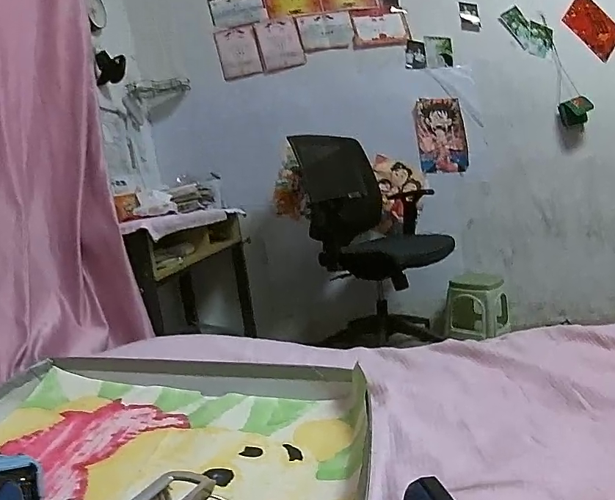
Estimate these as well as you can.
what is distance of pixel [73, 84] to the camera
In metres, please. 1.11 meters
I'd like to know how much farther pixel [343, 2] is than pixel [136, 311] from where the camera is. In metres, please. 1.04 meters
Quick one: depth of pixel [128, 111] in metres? 1.95 meters
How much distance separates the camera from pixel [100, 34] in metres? 1.84 meters
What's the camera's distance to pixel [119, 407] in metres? 0.38 meters
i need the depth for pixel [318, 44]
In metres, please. 2.09 meters
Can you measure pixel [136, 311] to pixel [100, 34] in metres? 1.57 meters
